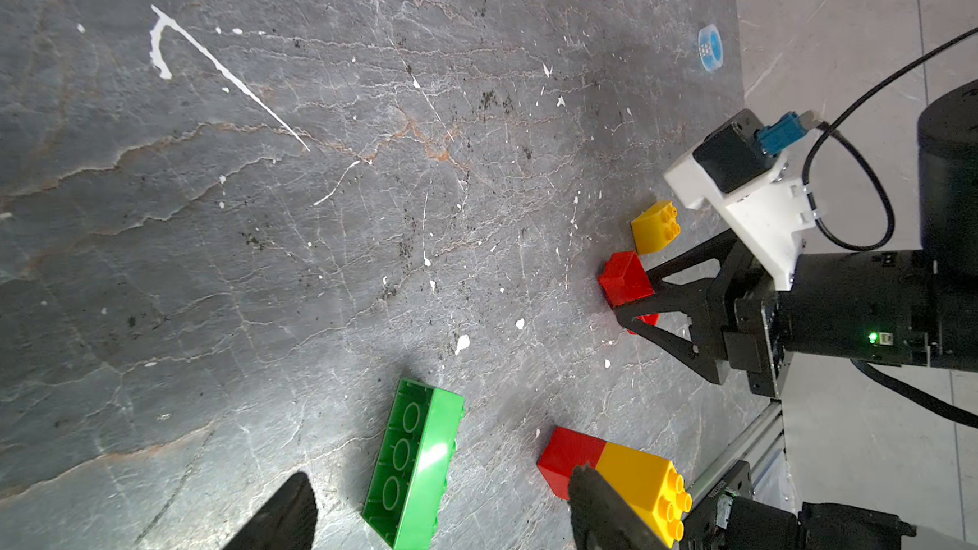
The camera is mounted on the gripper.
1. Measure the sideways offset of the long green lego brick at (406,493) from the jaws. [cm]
1.6 cm to the left.
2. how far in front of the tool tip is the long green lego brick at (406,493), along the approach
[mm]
44 mm.
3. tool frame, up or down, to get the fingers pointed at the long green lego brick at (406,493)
Down.
